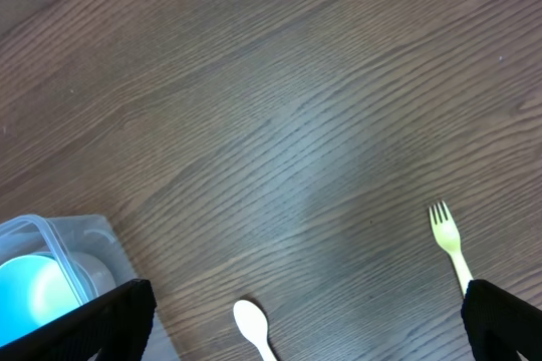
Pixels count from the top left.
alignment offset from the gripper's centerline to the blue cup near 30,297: Left: 0.314 m; down: 0.205 m
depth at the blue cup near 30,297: 0.369 m
